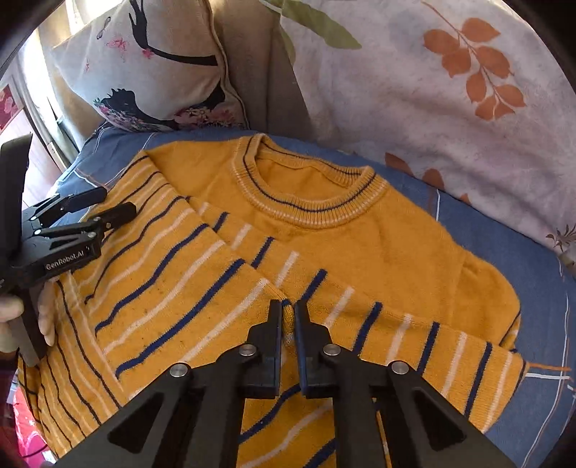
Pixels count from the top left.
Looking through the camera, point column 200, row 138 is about 24.9 centimeters away.
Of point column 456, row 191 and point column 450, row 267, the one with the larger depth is point column 456, row 191.
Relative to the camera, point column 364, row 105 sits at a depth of 15.6 centimeters.
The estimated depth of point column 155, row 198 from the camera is 17.2 centimeters.
